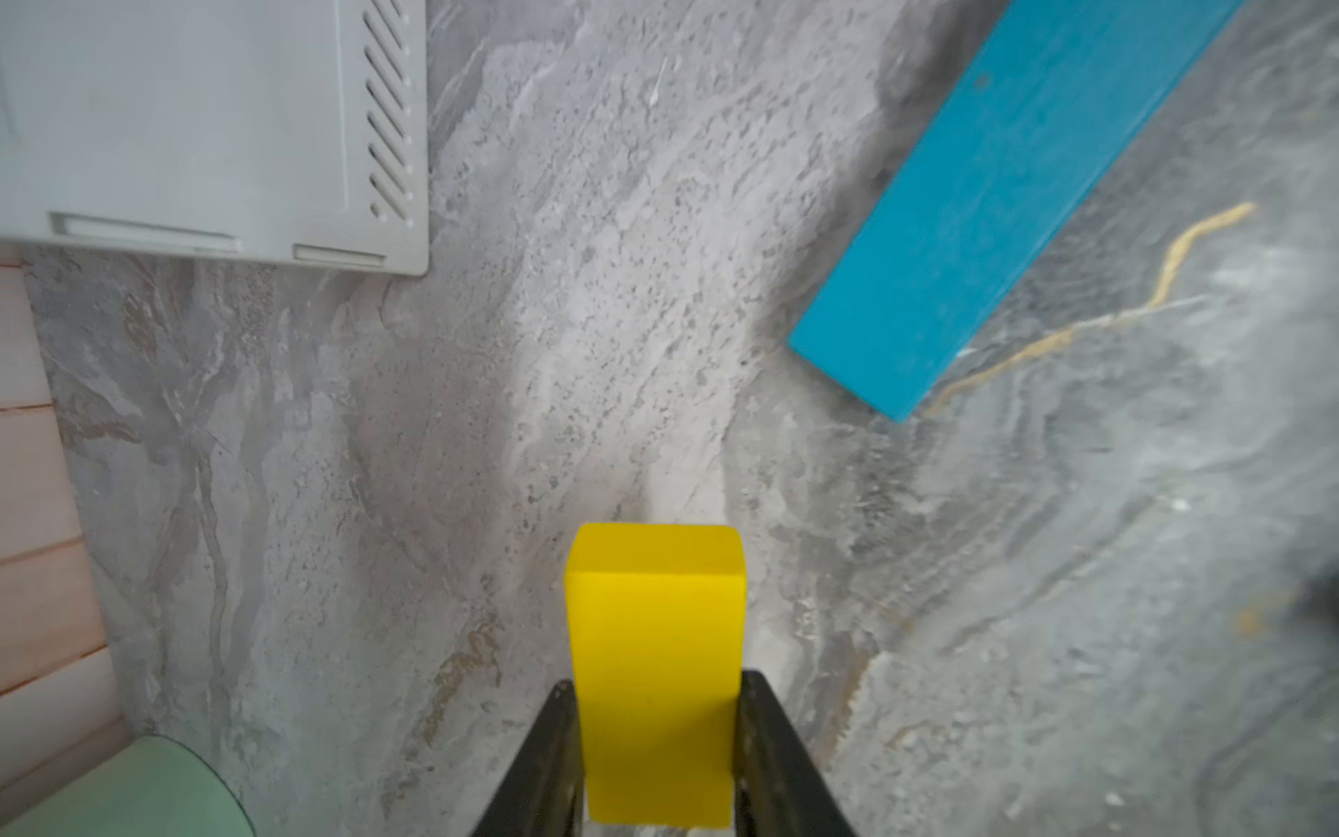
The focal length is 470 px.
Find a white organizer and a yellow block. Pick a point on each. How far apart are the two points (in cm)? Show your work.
White organizer: pixel (220, 129), depth ≈ 8.4 cm
Yellow block: pixel (657, 588), depth ≈ 7.6 cm
Difference across the image ≈ 10.8 cm
Depth difference = 8.4 - 7.6 = 0.8 cm
Distance = √(difference across the image² + depth difference²) = √(10.8² + 0.8²) = 10.8 cm
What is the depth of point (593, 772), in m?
0.089
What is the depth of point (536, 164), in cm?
12.4
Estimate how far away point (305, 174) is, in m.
0.099
